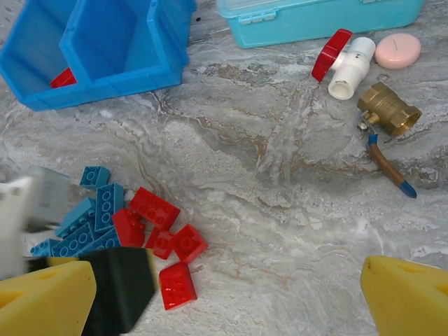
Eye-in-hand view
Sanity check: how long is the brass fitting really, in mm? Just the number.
62

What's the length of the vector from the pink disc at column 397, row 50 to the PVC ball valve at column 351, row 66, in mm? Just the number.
66

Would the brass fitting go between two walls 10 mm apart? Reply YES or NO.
NO.

